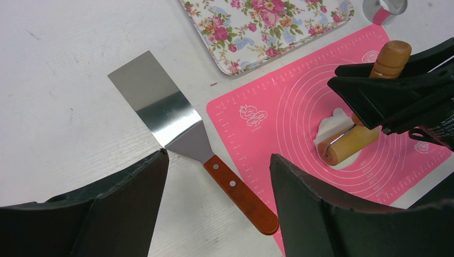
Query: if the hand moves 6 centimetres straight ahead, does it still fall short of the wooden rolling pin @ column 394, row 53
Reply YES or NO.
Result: YES.
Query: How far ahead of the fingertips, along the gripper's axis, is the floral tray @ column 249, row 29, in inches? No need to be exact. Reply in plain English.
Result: Measured along the approach axis, the fingertips are short of the floral tray @ column 249, row 29 by 12 inches.
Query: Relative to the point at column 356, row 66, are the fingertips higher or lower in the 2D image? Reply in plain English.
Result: In the 2D image, the fingertips appear lower than the point at column 356, row 66.
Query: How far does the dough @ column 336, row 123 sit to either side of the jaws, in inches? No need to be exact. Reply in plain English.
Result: To be in line with the dough @ column 336, row 123, the fingertips should slide 8 inches right.
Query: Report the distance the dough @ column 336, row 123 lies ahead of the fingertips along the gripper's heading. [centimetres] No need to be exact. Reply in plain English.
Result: The approach depth from the fingertips to the dough @ column 336, row 123 is about 18 centimetres.
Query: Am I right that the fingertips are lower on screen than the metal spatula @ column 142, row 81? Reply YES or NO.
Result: YES.
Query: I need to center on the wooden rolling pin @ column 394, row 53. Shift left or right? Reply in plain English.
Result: The wooden rolling pin @ column 394, row 53 is positioned to the gripper's right.
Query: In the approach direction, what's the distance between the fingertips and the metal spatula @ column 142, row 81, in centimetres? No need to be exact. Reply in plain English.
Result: The approach-axis offset between the TCP and the metal spatula @ column 142, row 81 is 19 centimetres.
